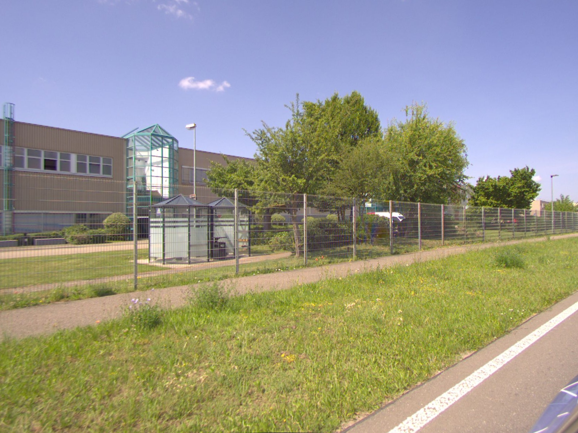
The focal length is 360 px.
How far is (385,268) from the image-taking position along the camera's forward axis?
933 centimetres

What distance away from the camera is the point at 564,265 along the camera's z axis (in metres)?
10.4

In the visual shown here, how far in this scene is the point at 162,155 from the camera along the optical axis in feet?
138

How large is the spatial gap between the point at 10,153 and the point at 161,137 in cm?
1291

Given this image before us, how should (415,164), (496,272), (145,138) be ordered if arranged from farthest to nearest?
1. (145,138)
2. (415,164)
3. (496,272)

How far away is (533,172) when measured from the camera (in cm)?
4610

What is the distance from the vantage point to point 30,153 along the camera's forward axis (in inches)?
1240

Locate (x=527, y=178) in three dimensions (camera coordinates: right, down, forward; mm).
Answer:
(30492, -4706, 46279)

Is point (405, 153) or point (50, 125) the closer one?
point (405, 153)

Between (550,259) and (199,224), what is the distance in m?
11.2

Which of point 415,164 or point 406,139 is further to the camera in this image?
point 415,164

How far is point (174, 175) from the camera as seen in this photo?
41639mm

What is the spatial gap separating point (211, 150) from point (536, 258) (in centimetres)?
3917

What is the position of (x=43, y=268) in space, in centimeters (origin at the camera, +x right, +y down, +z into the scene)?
(-895, 182, 1299)

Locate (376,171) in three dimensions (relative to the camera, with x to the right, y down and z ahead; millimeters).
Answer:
(3951, -1974, 16243)

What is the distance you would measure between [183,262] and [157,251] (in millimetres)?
1187

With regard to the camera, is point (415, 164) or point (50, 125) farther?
point (50, 125)

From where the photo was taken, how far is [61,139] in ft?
109

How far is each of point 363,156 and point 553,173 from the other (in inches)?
993

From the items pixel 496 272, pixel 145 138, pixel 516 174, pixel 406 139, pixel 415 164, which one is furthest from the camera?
pixel 516 174

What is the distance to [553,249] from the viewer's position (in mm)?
15272

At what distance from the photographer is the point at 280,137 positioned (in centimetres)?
1195

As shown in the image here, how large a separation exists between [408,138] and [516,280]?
38.7ft
